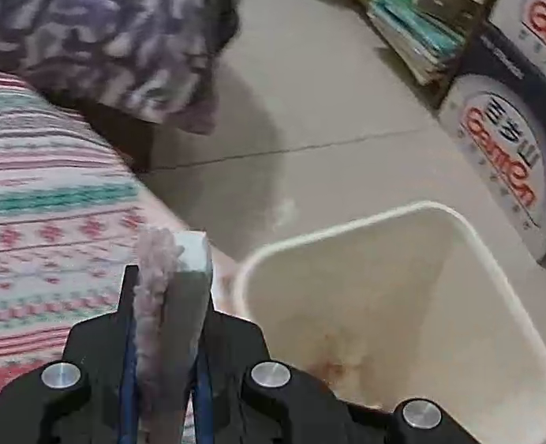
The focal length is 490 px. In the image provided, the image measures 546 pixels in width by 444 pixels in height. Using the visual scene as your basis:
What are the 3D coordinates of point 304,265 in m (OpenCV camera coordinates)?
(0.024, 0.033, 0.363)

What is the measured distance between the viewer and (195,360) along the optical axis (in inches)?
3.53

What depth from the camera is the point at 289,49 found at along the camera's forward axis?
980 mm

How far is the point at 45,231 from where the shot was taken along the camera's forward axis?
11.81 inches

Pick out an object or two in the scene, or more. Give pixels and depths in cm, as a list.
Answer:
- pale backing (168, 351): 8.7 cm

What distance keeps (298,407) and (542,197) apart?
82.6cm

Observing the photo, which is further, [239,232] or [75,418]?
[239,232]

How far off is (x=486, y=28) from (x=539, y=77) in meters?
0.14

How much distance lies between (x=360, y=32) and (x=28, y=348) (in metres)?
1.06

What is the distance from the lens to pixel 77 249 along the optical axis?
0.987ft

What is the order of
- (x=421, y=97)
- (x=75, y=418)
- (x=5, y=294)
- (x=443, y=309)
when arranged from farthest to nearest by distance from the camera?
(x=421, y=97), (x=443, y=309), (x=5, y=294), (x=75, y=418)

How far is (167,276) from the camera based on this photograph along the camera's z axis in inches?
3.14

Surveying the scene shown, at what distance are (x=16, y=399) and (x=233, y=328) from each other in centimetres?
4.5

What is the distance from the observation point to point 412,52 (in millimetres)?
916

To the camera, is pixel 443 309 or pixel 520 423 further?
pixel 443 309

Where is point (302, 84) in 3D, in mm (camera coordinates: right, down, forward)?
(62, -262, 914)

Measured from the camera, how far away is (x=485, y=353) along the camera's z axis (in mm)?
396

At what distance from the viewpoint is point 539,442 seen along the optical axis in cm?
29.3
